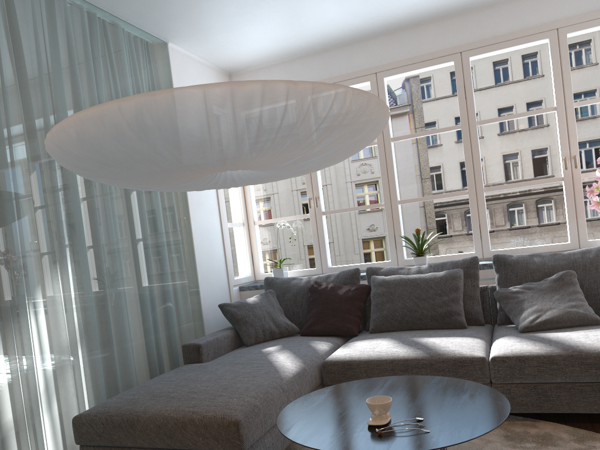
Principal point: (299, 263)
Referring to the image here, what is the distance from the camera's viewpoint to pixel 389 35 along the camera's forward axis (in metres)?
4.30

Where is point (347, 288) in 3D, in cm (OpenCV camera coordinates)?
(35, 18, 384)

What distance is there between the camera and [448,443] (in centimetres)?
154

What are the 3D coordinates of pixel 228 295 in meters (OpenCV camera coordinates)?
(-0.62, 0.27, 4.47)

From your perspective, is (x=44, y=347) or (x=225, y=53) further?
(x=225, y=53)

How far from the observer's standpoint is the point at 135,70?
3.61 meters

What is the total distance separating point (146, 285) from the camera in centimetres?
350

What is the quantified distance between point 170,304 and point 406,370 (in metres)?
1.76

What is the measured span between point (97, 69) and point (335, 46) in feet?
6.87

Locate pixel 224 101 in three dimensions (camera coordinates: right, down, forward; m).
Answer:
(-0.24, -0.51, 1.62)

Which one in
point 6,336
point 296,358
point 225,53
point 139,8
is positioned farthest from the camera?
point 225,53

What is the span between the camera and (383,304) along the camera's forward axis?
364 centimetres

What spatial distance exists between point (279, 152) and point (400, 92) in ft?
198

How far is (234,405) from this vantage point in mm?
2370

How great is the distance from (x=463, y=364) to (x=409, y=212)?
190ft

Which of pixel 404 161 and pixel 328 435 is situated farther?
pixel 404 161

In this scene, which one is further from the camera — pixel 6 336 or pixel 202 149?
pixel 6 336

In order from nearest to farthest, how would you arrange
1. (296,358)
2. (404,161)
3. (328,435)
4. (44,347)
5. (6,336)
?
(328,435)
(6,336)
(44,347)
(296,358)
(404,161)

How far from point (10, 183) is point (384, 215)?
59.3m

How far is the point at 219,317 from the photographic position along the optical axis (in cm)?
431

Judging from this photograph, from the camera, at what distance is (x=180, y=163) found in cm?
190

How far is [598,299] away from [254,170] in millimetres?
2371

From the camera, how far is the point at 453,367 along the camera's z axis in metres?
2.82
